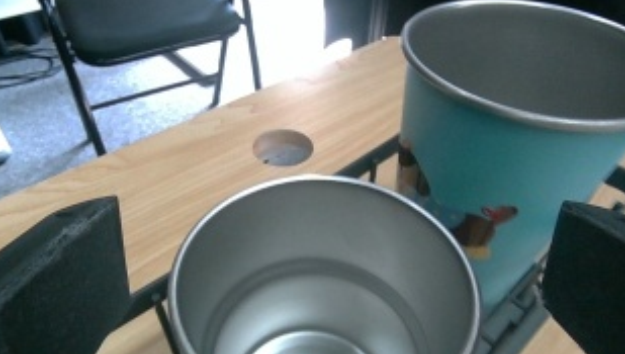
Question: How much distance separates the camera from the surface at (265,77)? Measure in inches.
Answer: 64.6 inches

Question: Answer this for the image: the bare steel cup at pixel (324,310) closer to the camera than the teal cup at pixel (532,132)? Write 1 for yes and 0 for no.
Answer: 0

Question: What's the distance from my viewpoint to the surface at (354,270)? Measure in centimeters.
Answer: 15.2 centimeters

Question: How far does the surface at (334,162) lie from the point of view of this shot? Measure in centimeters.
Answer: 35.0 centimeters

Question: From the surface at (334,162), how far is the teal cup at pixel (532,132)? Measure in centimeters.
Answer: 23.3 centimeters

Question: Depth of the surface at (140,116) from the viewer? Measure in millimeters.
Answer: 1421 millimeters

